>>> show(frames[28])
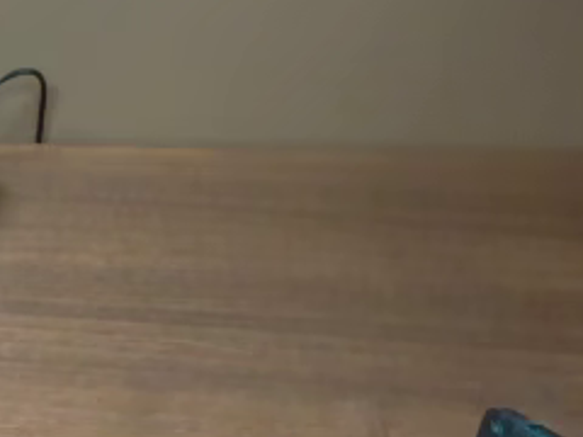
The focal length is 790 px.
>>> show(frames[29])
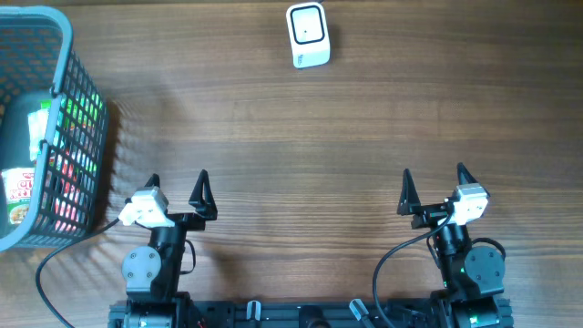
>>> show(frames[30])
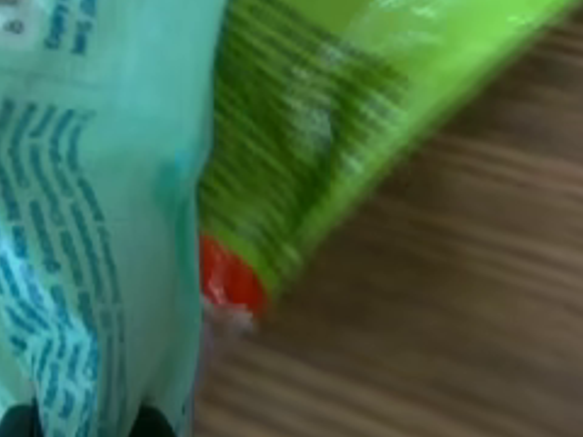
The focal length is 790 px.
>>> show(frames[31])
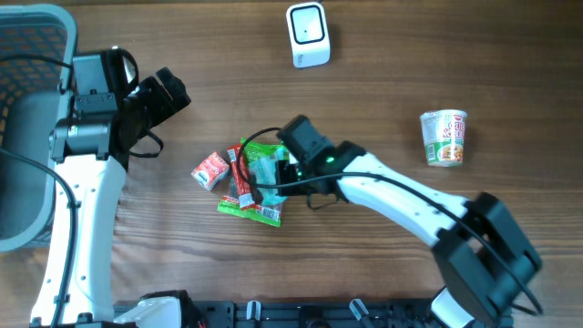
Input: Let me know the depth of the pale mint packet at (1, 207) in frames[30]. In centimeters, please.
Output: 7.6 cm.
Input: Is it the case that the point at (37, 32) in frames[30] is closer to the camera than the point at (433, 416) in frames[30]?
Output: Yes.
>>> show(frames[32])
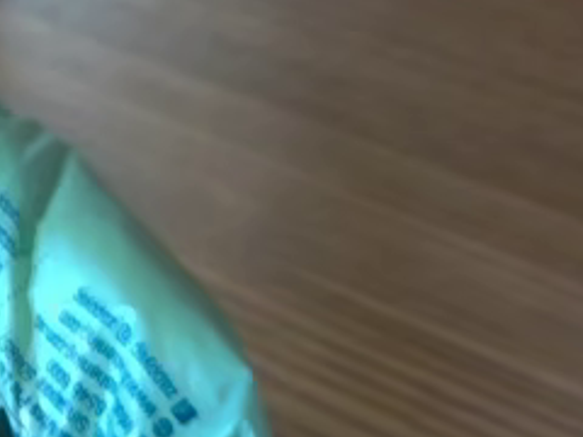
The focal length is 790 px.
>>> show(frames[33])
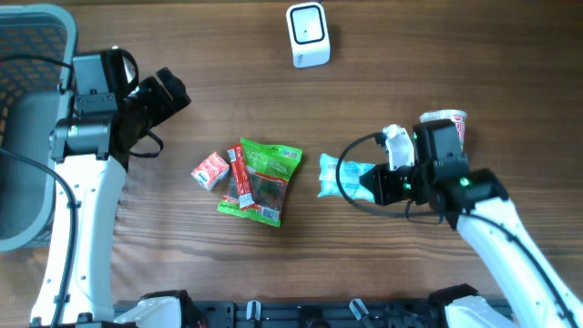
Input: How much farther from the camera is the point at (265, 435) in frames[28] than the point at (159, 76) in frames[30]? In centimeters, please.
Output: 27.9 cm.
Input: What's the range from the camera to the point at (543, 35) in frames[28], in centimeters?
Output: 61.7 cm.
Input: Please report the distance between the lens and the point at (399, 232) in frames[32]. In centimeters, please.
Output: 20.6 cm.
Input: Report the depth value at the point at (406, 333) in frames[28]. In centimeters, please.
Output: 44.1 cm.
